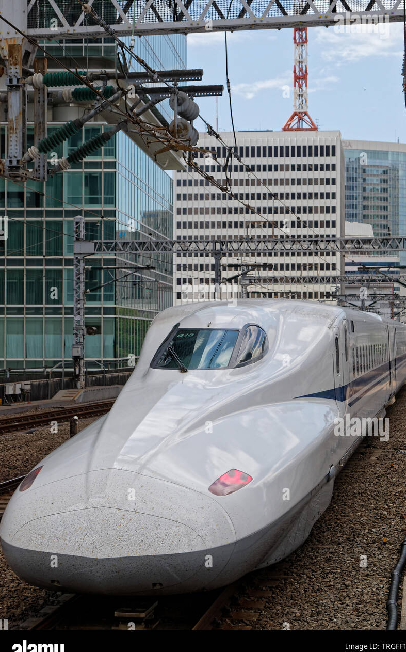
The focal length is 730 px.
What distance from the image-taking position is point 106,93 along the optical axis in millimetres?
15906

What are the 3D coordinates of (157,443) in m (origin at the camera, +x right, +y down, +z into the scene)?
(-0.39, 1.00, 6.21)

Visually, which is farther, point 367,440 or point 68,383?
point 68,383

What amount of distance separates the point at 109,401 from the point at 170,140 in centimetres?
1945

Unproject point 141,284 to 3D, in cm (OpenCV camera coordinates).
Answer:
(-453, -302, 5329)

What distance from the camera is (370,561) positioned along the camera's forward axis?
24.9 feet

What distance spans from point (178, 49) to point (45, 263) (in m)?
26.6

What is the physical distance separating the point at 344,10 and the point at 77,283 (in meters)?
23.9

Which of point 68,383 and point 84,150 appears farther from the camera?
point 68,383

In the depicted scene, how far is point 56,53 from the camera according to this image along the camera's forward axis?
40493mm

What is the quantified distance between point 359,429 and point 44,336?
1465 inches

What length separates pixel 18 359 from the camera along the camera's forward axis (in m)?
46.7

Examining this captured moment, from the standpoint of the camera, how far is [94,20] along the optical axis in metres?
13.0

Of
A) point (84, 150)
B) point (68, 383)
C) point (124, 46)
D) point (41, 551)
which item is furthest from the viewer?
point (68, 383)

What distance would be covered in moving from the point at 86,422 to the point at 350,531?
14915mm

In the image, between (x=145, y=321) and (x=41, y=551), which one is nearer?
(x=41, y=551)

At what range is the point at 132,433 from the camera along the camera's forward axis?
6.47 metres

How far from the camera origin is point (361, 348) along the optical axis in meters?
12.9

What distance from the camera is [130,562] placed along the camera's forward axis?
532 cm

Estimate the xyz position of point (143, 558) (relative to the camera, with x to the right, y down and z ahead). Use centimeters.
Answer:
(-43, 169, 531)

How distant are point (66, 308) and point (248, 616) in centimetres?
4157

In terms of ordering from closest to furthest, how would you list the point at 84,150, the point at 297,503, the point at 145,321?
the point at 297,503 < the point at 84,150 < the point at 145,321

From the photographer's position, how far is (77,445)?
6798 mm
